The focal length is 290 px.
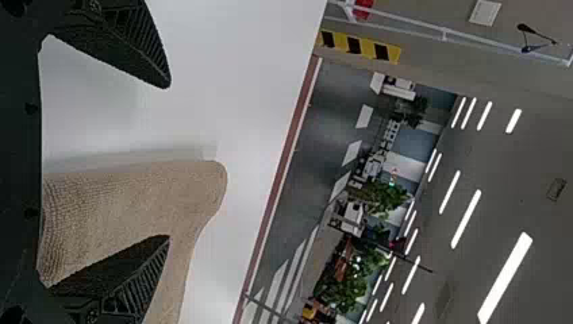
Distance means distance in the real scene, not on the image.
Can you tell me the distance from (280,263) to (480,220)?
3489 millimetres

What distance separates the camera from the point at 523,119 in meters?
4.830

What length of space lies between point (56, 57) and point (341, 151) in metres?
5.941

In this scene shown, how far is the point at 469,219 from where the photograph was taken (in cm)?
545.4

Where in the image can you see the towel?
(135, 203)

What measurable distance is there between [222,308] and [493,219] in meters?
5.120

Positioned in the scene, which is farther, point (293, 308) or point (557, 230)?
point (293, 308)

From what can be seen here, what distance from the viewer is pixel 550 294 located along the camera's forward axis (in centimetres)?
261.5

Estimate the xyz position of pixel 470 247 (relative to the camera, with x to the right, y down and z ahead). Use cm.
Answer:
(309.8, 146.4, 487.6)

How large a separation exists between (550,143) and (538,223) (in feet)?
3.788

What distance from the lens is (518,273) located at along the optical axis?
3.220 m

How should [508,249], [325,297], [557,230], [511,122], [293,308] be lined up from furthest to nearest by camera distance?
[325,297], [293,308], [511,122], [508,249], [557,230]

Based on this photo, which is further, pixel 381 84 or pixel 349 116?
pixel 381 84

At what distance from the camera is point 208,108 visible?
0.313 m

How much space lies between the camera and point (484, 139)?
21.546 feet

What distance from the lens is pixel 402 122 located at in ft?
42.935

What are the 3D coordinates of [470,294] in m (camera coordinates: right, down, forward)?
(2.651, 1.934, 4.167)

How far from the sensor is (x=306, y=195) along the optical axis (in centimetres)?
462.1
